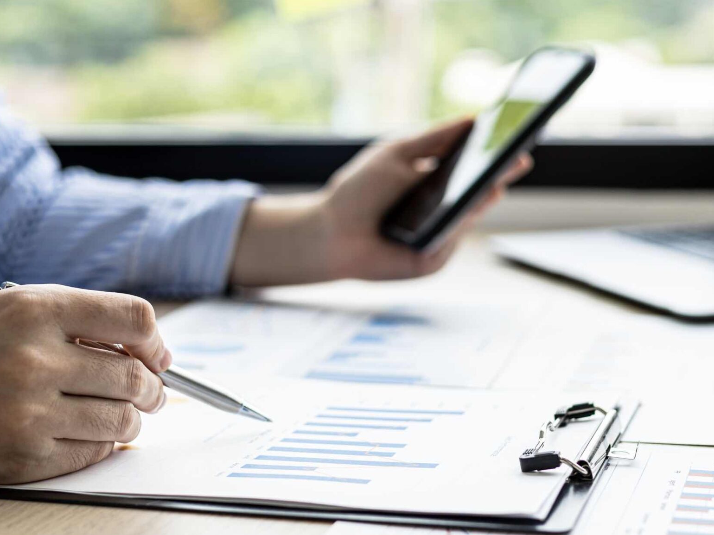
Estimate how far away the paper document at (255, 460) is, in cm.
58.2
